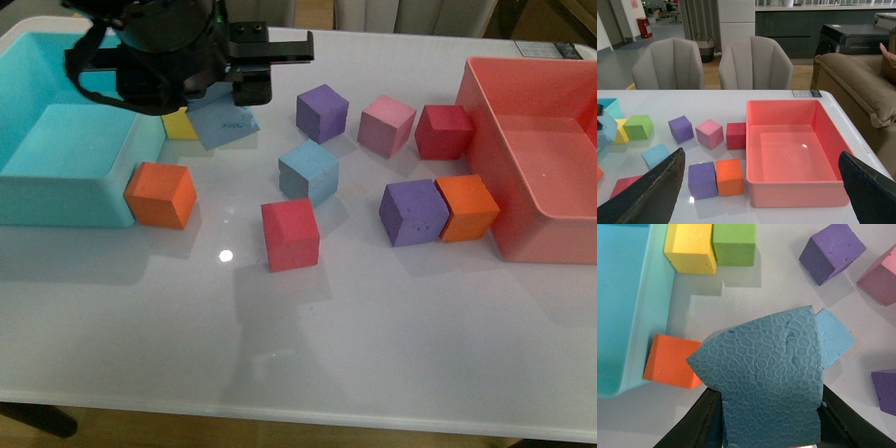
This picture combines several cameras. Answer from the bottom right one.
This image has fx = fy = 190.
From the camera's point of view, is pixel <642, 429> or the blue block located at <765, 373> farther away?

That's pixel <642, 429>.

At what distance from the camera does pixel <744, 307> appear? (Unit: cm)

30.7cm.

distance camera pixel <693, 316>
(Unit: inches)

Looks like 11.9in.

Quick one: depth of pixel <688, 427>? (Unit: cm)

Depth: 6.2cm.

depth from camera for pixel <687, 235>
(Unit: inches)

Looks like 10.1in.

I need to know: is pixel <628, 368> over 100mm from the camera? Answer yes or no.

Yes

